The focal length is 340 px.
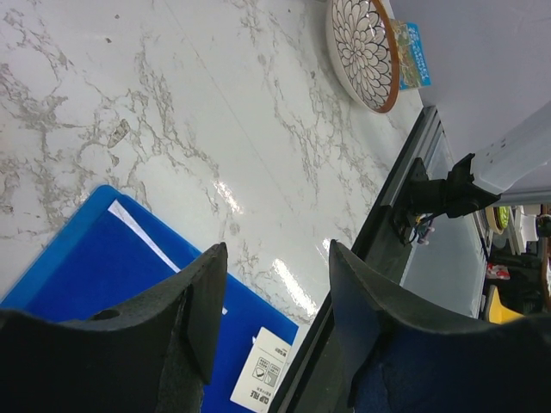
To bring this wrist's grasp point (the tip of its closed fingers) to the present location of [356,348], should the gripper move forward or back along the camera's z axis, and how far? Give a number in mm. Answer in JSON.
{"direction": "back", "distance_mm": 57}

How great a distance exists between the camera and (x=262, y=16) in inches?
15.08

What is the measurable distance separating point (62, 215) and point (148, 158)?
0.252 feet

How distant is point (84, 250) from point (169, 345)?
0.638ft

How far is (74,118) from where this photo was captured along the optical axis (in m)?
0.23

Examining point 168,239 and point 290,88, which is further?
point 290,88

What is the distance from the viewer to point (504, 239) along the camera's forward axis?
4.934 feet

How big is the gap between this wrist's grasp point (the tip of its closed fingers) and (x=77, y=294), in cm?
16.2

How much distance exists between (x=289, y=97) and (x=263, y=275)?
215mm

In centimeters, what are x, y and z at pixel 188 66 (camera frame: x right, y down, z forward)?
(-8.4, -12.9, 30.6)

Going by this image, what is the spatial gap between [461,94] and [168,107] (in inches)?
28.93

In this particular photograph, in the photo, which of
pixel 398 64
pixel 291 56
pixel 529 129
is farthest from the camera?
pixel 398 64

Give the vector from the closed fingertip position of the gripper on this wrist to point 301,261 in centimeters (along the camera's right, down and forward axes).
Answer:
(2.7, 4.5, 25.7)

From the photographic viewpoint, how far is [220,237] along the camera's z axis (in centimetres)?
32.1

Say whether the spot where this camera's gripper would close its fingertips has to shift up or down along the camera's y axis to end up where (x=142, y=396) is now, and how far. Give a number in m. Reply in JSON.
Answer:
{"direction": "down", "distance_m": 0.018}

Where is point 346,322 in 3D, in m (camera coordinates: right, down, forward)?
(0.021, 0.036, 0.106)

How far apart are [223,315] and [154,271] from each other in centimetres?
8.0

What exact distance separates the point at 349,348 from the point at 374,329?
3.1 cm

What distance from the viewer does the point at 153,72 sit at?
0.28m

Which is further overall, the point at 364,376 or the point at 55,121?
the point at 55,121

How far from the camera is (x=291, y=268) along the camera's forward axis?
39.1 cm

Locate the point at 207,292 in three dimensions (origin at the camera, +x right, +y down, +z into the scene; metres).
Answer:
(-0.023, 0.027, 0.107)

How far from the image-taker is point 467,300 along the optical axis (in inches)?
35.09

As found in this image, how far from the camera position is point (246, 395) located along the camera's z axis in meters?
0.31

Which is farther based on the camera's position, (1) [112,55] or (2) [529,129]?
(2) [529,129]

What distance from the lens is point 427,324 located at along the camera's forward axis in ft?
0.20

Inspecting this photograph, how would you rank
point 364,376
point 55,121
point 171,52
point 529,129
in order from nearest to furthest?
point 364,376, point 55,121, point 171,52, point 529,129
